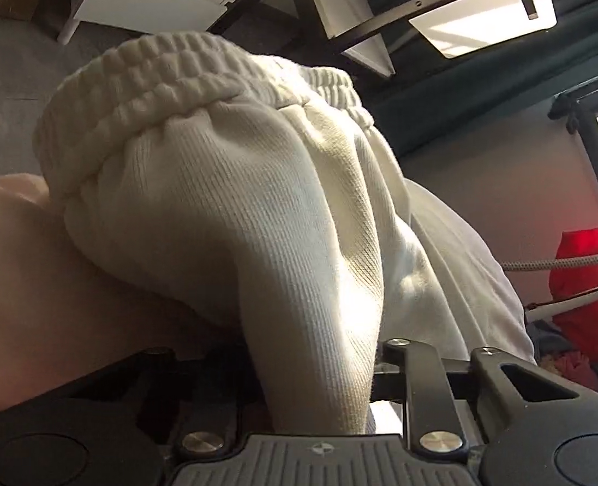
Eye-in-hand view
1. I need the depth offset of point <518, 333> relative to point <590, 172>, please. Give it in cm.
-82.2
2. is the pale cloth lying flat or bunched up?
bunched up with folds
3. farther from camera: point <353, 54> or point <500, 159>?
point <500, 159>
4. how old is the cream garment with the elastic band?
there's no way to tell its age from this photo.
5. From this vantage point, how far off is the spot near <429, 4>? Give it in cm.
76.6
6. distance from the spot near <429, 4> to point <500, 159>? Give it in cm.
80.0
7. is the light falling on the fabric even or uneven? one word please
uneven
